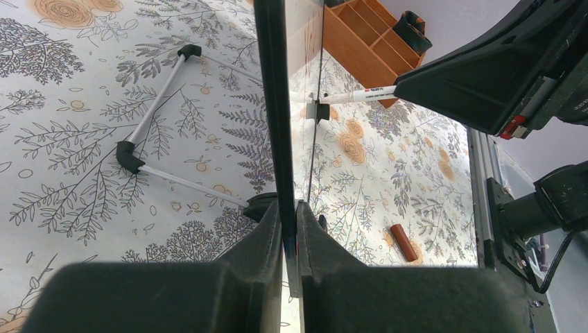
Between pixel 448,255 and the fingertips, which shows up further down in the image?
pixel 448,255

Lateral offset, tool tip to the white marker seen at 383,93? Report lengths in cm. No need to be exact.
7 cm to the right

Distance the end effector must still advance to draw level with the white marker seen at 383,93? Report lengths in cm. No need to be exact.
13 cm

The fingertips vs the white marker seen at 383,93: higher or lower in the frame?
lower

